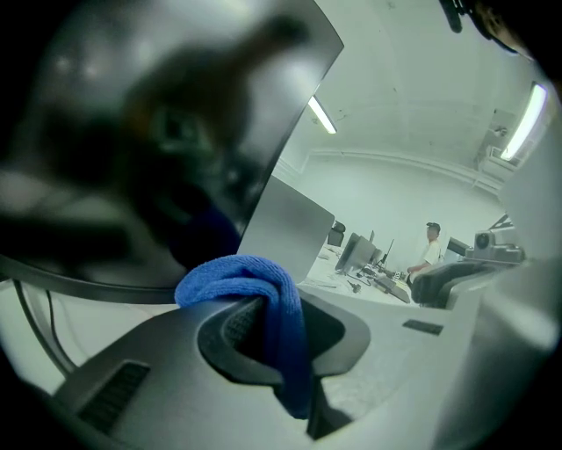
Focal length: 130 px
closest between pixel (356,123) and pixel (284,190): pixel (284,190)
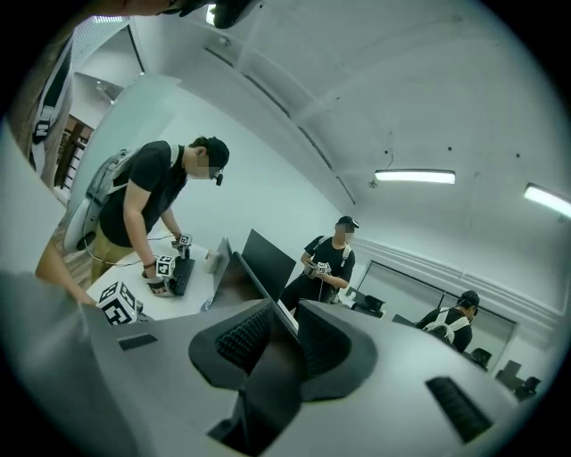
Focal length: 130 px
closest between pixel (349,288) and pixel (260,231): pixel (260,231)
